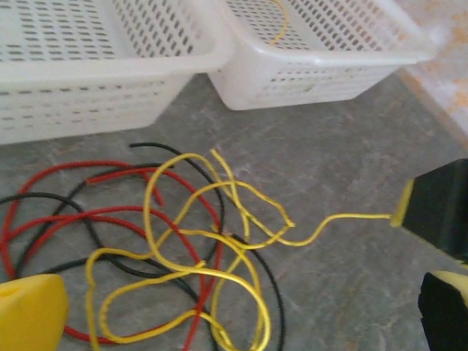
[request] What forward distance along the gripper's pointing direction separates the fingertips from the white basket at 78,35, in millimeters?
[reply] 296 mm
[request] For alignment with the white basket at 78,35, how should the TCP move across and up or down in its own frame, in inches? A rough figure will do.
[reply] 6 in left, then 1 in up
